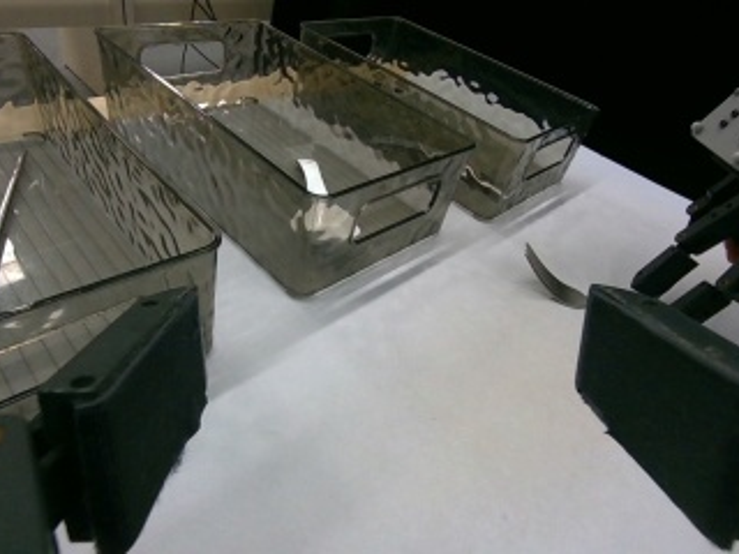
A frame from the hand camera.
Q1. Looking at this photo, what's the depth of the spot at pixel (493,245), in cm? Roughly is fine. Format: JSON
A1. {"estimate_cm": 40}

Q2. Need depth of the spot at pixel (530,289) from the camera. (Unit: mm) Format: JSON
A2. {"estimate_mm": 371}

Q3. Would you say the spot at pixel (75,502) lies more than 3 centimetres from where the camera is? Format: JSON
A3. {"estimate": true}

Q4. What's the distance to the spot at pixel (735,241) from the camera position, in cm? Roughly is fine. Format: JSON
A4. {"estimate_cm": 34}

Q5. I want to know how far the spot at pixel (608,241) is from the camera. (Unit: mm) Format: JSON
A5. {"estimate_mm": 448}

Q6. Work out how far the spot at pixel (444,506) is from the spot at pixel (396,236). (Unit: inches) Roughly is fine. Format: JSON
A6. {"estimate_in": 7}

